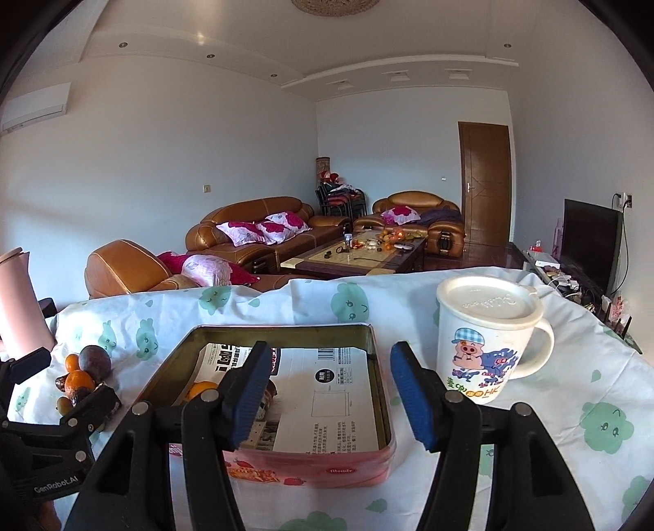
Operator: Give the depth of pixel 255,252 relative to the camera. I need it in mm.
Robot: Depth: 2135 mm.
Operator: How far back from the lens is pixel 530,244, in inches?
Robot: Close to 104.5 in.
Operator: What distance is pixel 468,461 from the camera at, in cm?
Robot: I'd say 4.1 cm.
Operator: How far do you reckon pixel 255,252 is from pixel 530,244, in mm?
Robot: Roughly 3517 mm.
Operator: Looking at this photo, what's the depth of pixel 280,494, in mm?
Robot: Roughly 123 mm from the viewpoint.
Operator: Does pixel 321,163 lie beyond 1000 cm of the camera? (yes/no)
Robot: no
